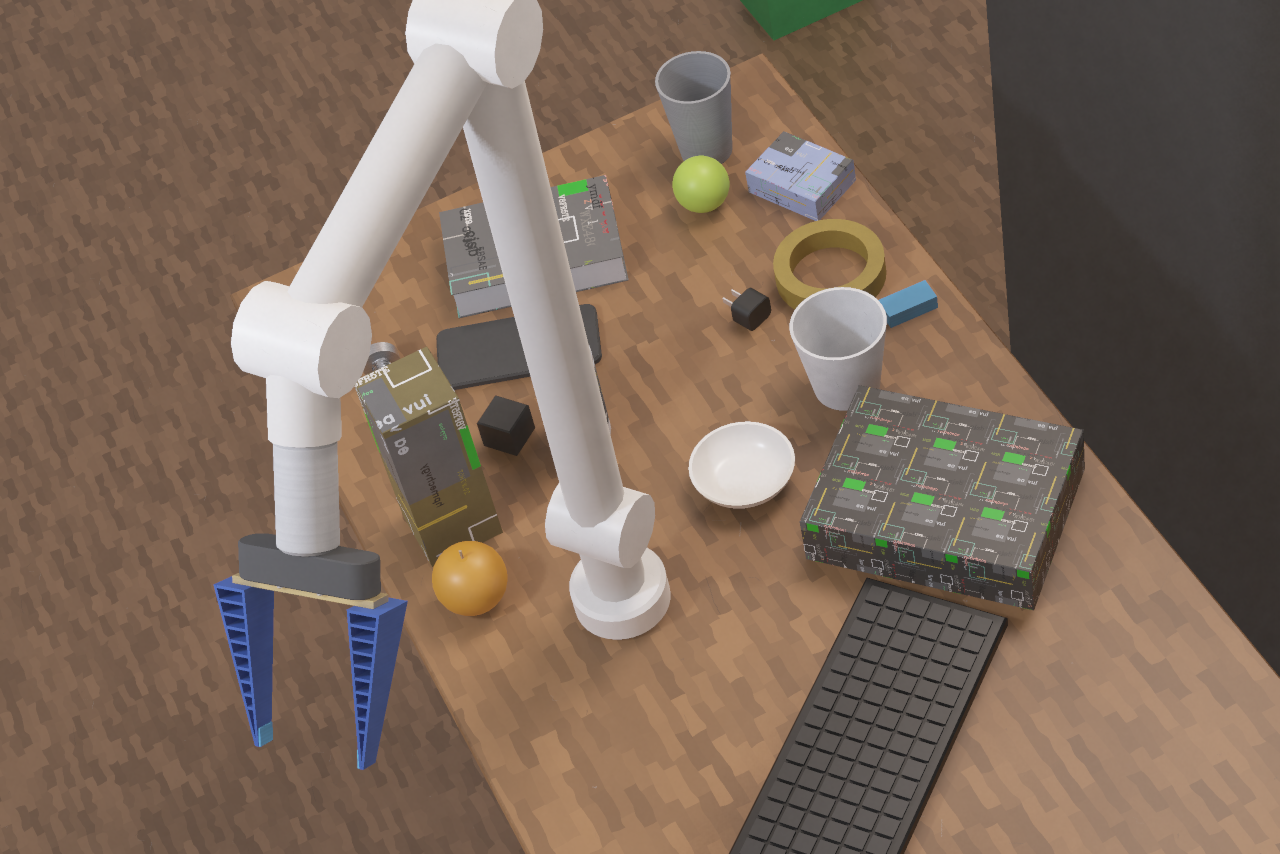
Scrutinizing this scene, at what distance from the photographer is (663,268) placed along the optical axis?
2.50 metres

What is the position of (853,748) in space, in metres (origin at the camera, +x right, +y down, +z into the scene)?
(0.176, 0.266, 2.100)

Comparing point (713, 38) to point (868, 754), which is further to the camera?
point (713, 38)

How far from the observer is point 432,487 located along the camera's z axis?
224.0 centimetres

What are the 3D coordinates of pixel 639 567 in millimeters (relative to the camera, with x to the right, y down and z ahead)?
(0, 122, 2202)

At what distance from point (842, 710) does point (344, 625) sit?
125.4cm

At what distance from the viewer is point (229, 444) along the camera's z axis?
3483mm

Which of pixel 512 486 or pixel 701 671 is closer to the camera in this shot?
pixel 701 671

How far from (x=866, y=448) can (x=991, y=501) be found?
4.98 inches

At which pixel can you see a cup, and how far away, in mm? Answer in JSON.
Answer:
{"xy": [698, 103], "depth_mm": 2501}

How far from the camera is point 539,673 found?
2219 mm

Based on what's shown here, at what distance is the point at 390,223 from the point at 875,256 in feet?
2.66

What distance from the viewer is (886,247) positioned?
8.124ft

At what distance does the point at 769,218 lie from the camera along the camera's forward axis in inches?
99.45

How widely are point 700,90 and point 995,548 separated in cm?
65.7

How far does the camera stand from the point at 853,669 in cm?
215.3

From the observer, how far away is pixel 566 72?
12.658 feet

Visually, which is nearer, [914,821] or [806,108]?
[914,821]
